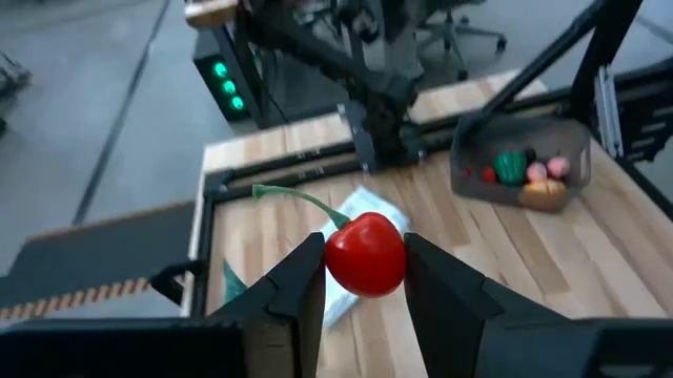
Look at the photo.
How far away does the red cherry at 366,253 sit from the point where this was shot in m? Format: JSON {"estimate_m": 0.10}
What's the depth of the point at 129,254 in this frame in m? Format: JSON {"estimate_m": 1.81}
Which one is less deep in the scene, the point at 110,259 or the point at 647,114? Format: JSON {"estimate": "point at 647,114"}
